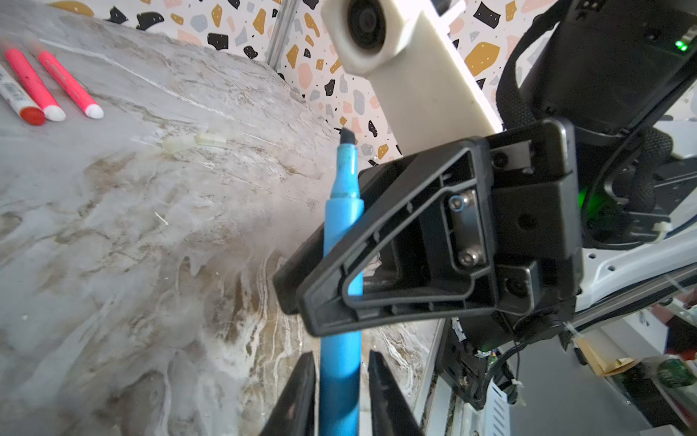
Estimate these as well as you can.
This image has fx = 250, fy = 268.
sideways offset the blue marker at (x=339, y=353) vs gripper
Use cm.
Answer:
Something like 0.1cm left.
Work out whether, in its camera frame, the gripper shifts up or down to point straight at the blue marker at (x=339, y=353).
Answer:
The answer is up.
